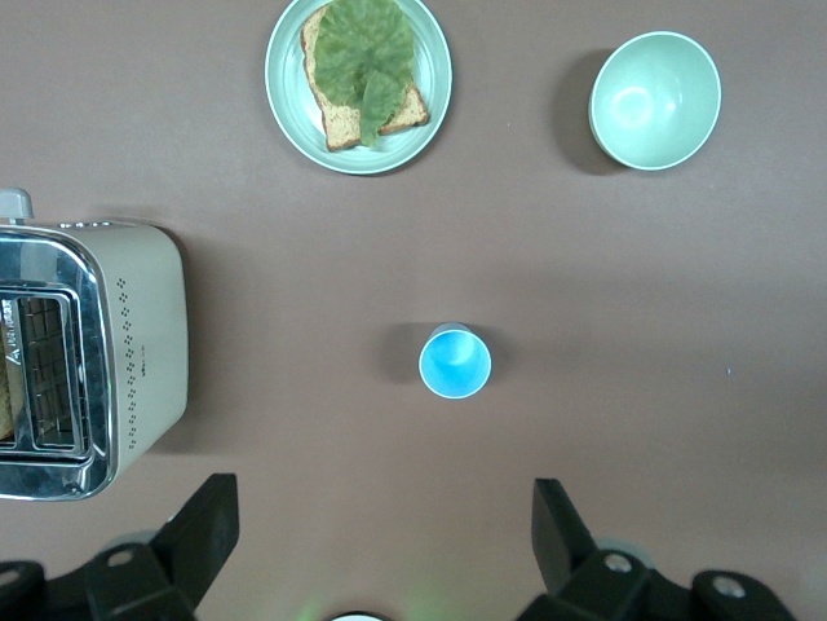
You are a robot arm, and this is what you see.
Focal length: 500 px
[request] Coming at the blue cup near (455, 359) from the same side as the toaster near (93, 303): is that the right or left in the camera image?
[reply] left
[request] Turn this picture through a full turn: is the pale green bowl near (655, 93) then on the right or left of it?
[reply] right
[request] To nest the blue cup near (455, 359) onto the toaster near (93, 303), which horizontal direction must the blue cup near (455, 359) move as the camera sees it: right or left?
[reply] left
